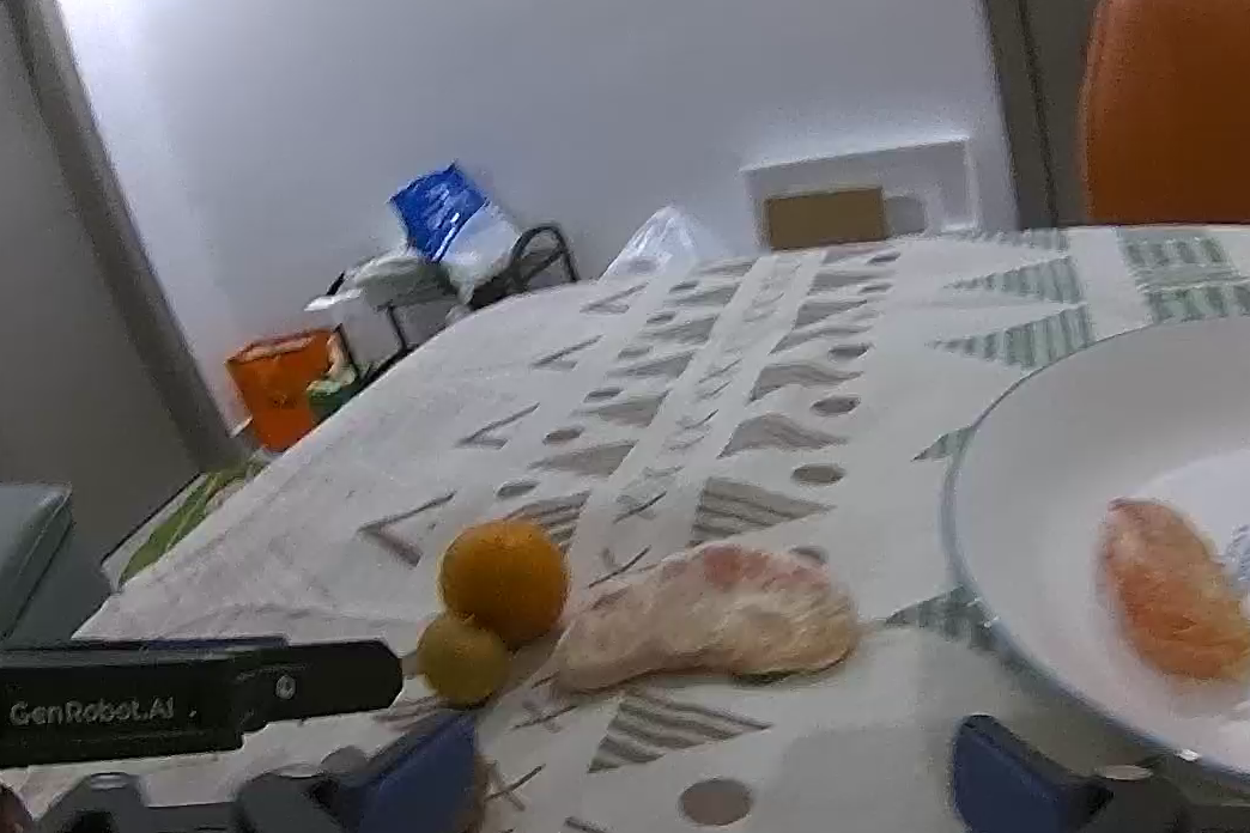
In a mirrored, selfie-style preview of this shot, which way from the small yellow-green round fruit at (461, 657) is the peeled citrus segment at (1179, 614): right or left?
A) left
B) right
A
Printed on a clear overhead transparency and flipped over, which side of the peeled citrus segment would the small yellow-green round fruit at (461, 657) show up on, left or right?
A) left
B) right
B
